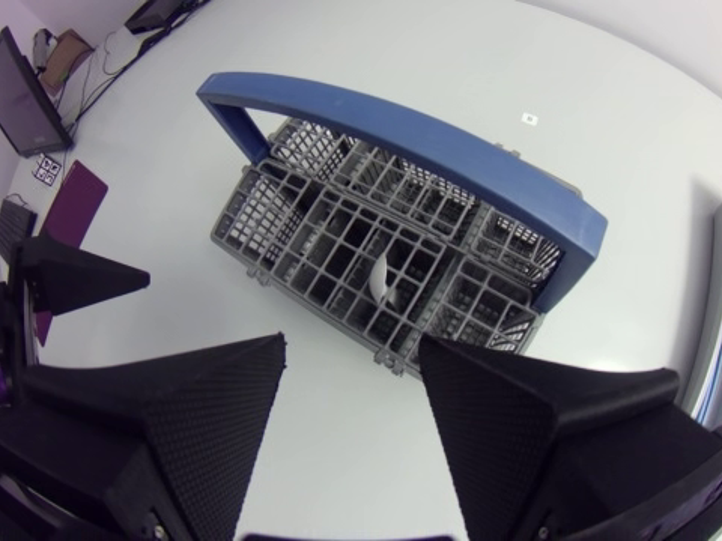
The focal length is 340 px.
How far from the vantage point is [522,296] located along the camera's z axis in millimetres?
176

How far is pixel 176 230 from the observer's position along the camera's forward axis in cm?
40.1

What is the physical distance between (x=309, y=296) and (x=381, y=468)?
18.6 cm

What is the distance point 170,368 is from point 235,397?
0.065ft

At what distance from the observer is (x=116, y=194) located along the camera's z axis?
18.20 inches

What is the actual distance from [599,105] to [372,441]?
0.454m

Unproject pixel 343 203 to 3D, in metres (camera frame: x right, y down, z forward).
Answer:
(-0.011, -0.043, 0.216)

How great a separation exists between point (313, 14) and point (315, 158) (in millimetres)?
430

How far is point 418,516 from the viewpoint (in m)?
0.254

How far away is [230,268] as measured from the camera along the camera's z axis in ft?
1.196

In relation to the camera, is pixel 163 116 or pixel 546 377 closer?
pixel 546 377

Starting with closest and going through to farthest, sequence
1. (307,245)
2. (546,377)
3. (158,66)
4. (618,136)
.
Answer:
(546,377) → (307,245) → (618,136) → (158,66)

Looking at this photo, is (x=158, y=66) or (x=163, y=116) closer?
(x=163, y=116)

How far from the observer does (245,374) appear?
0.085 metres

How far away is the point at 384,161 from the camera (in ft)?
0.727

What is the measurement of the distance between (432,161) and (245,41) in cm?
58.3

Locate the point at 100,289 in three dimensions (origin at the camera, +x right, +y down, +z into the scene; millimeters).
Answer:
(-165, 14, 171)

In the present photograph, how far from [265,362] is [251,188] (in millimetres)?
176

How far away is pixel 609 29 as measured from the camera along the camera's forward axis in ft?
1.085

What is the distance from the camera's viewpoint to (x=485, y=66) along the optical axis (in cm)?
35.8

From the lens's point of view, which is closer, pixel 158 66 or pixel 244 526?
pixel 244 526

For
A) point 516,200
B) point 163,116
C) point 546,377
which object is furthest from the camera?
point 163,116

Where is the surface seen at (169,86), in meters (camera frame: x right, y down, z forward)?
(-0.369, -0.349, 0.511)
